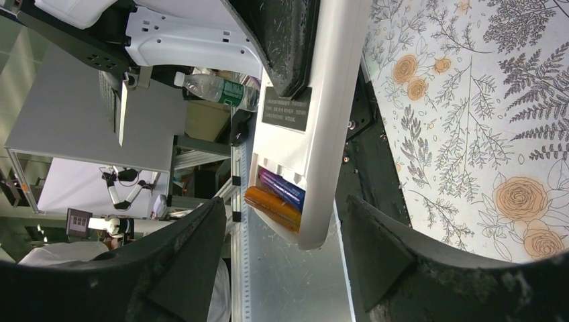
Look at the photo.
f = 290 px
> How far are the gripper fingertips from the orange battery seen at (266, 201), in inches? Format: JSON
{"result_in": 0.5}
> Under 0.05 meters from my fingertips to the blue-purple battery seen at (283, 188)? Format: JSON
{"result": true}
